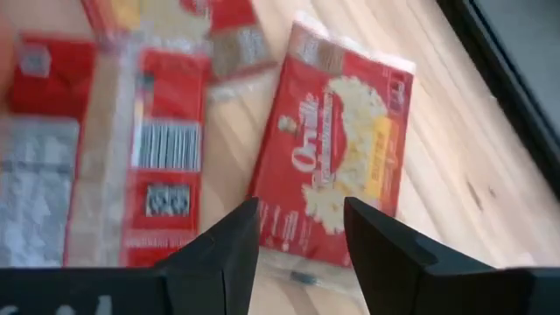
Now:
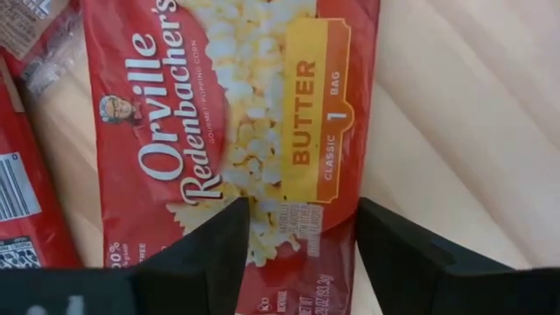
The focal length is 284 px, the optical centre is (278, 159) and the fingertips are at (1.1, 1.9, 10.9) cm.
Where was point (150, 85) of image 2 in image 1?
[309, 120]
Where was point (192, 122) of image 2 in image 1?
[327, 144]
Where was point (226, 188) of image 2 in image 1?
[336, 183]
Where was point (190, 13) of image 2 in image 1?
[338, 98]
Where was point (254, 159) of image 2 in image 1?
[354, 171]
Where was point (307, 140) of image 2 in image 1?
[378, 168]
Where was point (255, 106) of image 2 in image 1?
[359, 145]
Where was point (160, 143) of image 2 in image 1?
[306, 150]
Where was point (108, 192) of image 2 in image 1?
[267, 169]
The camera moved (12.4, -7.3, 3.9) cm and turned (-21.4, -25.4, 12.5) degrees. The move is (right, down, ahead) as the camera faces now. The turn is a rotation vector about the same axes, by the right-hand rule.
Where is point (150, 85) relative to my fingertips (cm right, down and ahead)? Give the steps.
Same point in image 1: (309, 120)
Lens distortion: small
Without the rotation = (309, 120) rotated by (21.4, 25.4, -12.5) degrees = (443, -45)
Parallax in x = 443 - 150 = 293 px
Pixels from centre = 443 - 278 = 165 px
Depth = (focal length * move right - pixels from centre * move ahead) / parallax = (284 * 12.4 - 165 * 3.9) / 293 = (3521.6 - 643.5) / 293 = 2878.1 / 293 = 9.8 cm
Right of the camera = (x - centre x) * depth / focal length = (150 - 278) * 9.8 / 284 = -4.4 cm
Down from the camera = (y - centre y) * depth / focal length = (85 - 159) * 9.8 / 284 = -2.6 cm
From the fingertips = (right, down, depth) - fingertips = (-4.4, -2.6, 9.8) - (1.1, 1.9, 10.9) = (-5.5, -4.5, -1.1) cm
Would the fingertips close on that exact spot? no
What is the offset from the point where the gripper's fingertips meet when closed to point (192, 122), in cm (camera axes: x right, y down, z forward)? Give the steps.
Same point in image 1: (327, 144)
Lens distortion: small
Without the rotation = (327, 144) rotated by (21.4, 25.4, -12.5) degrees = (474, -19)
Parallax in x = 474 - 192 = 282 px
Pixels from centre = 474 - 278 = 196 px
Depth = (focal length * move right - pixels from centre * move ahead) / parallax = (284 * 12.4 - 196 * 3.9) / 282 = (3521.6 - 764.4) / 282 = 2757.2 / 282 = 9.8 cm
Right of the camera = (x - centre x) * depth / focal length = (192 - 278) * 9.8 / 284 = -3.0 cm
Down from the camera = (y - centre y) * depth / focal length = (122 - 159) * 9.8 / 284 = -1.3 cm
From the fingertips = (right, down, depth) - fingertips = (-3.0, -1.3, 9.8) - (1.1, 1.9, 10.9) = (-4.1, -3.2, -1.1) cm
Would the fingertips close on that exact spot? no
